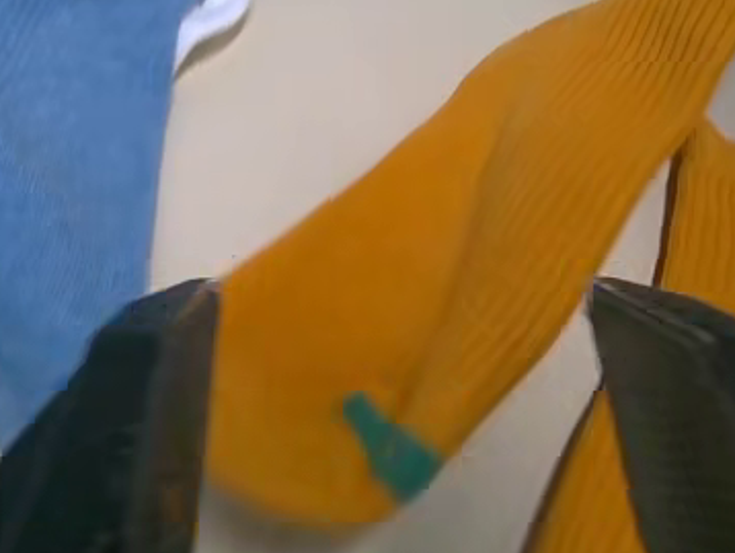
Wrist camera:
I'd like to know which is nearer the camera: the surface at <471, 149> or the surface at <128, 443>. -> The surface at <128, 443>
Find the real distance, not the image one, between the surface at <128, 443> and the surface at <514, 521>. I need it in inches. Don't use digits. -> Four inches
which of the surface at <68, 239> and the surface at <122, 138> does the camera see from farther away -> The surface at <122, 138>
